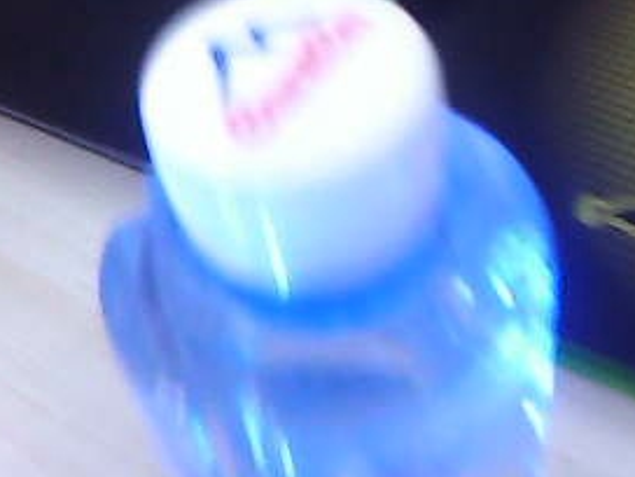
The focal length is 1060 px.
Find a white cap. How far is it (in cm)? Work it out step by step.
Pixel: (295, 111)
Edge pixels: (155, 162), (443, 104)
Size in the image = √((443 − 155)² + (162 − 104)²) = 294 px
Physical size ≈ 3.0 cm
Distance from the camera = focal length × physical size ÷ size in the image = 1060 × 3.0 ÷ 294 = 10.8 cm
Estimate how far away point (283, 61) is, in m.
0.109
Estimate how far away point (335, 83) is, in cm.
10.7
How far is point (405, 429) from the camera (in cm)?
12.8
